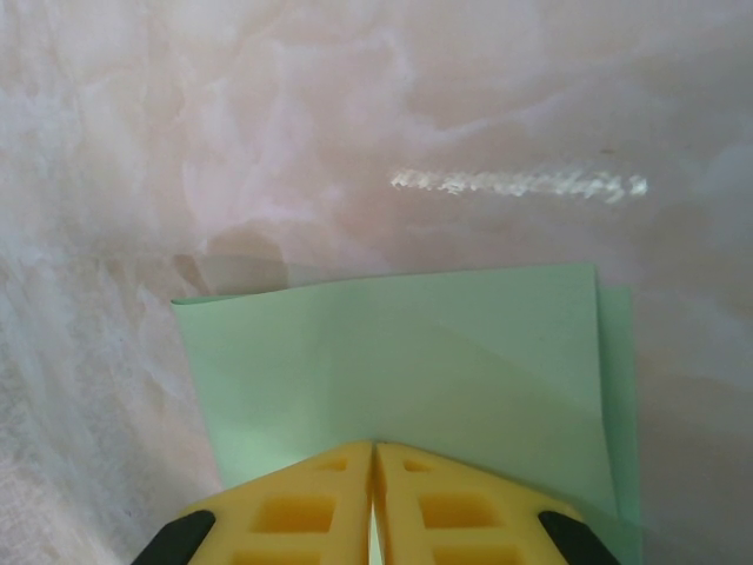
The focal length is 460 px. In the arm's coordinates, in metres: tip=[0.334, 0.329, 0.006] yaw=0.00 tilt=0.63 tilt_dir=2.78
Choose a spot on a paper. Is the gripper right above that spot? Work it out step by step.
Paper: at (412, 365)
Where the gripper would land: (380, 462)
Offset right in the image ≈ 0.009 m
Offset up in the image ≈ 0.024 m
Image right, in the arm's axes = (cos(yaw), sin(yaw)) = (cos(0.00), sin(0.00)) = (1.000, 0.000)
Image up, in the arm's axes = (-sin(yaw), cos(yaw)) = (0.000, 1.000)
Move = offset right × image right + offset up × image up = 0.009 × (1.000, 0.000) + 0.024 × (0.000, 1.000) = (0.009, 0.024) m
Goal = tip + move = (0.334, 0.329) + (0.009, 0.024) = (0.343, 0.353) m
Distance to move = √(0.009² + 0.024²) = 0.026 m
Lined up (within 0.02 m)? 0.026 ≥ 0.02, so no
